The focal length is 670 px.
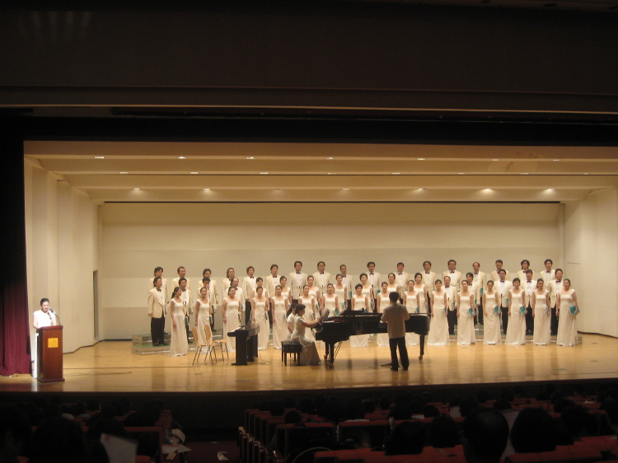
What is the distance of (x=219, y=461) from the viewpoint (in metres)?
7.16

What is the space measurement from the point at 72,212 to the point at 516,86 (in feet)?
29.8

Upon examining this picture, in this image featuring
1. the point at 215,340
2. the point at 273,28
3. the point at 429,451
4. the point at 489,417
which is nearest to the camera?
the point at 489,417

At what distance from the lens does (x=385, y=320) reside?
428 inches

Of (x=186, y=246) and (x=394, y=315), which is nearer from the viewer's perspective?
(x=394, y=315)

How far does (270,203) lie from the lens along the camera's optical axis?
16.1 meters

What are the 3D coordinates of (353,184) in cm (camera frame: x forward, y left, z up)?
(1415, -95, 99)

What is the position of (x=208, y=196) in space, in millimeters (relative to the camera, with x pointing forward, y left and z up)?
(15203, 2277, 797)

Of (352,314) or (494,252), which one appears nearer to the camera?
(352,314)

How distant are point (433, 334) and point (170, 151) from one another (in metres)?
6.89

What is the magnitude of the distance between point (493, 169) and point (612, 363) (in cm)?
425

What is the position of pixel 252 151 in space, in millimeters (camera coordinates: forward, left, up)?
(11305, 955, 1345)

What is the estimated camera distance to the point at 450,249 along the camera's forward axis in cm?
1653

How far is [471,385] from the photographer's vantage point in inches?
373

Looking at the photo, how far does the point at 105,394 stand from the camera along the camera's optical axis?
359 inches

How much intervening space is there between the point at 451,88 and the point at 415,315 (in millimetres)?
4367

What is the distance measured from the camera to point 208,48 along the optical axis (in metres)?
8.66

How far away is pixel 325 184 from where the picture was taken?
1409 cm

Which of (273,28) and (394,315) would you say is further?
(394,315)

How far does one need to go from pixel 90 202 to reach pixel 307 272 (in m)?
5.29

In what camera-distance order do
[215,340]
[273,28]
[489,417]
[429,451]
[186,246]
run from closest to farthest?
[489,417] → [429,451] → [273,28] → [215,340] → [186,246]

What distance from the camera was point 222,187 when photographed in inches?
550

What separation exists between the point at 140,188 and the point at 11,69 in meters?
5.85
